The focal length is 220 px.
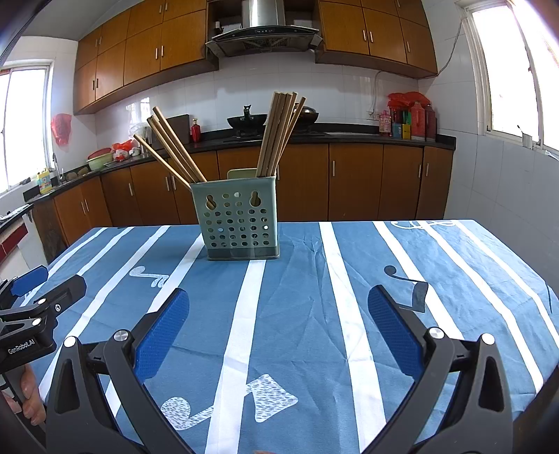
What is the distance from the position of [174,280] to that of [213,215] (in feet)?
0.420

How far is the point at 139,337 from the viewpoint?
64 millimetres

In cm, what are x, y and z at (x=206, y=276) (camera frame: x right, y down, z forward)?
(-11.8, 8.1, 33.2)

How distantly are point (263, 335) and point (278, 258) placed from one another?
0.163 metres

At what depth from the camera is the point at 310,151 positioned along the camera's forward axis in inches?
54.44

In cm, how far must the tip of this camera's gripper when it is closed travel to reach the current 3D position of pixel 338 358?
13.6

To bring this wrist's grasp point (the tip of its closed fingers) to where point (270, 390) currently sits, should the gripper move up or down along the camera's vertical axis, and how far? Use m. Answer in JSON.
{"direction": "down", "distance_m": 0.122}

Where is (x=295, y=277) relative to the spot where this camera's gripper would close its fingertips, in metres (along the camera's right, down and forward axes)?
(0.024, 0.041, 0.195)

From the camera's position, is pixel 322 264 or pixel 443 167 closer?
pixel 322 264

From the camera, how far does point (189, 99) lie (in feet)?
5.479

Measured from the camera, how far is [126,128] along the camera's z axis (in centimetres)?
173.5

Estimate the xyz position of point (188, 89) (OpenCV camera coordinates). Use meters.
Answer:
(-0.867, -1.317, 1.625)

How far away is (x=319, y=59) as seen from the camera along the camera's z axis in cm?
143.8

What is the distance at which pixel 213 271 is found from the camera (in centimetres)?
34.4

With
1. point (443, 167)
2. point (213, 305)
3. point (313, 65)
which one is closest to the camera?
point (213, 305)

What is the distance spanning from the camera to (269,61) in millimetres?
1541

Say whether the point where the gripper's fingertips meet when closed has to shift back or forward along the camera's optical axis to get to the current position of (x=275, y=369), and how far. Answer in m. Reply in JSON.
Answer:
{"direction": "forward", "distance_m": 0.058}

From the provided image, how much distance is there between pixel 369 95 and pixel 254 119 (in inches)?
46.35

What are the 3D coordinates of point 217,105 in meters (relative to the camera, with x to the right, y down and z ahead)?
(-0.574, -1.123, 1.716)

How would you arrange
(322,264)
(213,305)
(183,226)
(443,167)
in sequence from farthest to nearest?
(443,167), (183,226), (322,264), (213,305)

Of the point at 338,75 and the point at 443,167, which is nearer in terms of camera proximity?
the point at 443,167

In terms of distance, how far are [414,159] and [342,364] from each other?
1690mm

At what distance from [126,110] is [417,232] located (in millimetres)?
2652

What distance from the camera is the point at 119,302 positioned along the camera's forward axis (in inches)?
10.39

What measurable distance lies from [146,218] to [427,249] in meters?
1.864

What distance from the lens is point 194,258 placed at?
381mm

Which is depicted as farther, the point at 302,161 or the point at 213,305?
the point at 302,161
